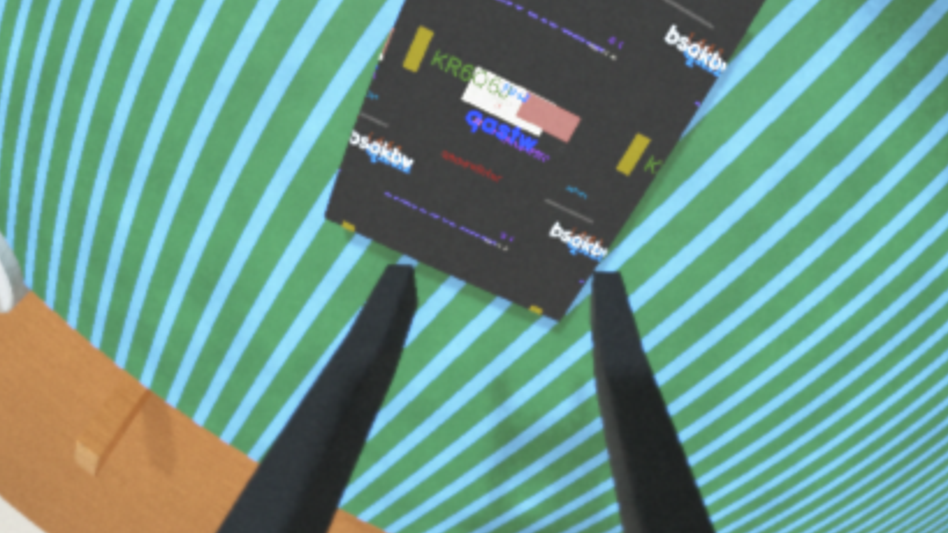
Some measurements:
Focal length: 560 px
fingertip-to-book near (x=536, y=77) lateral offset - Right by 0.3 centimetres.
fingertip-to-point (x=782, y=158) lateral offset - Right by 12.8 centimetres.
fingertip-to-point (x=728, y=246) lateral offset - Right by 10.6 centimetres.
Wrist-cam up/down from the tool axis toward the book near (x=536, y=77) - Up.
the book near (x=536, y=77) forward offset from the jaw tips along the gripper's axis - 13.0 centimetres.
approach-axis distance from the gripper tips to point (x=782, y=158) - 15.5 centimetres.
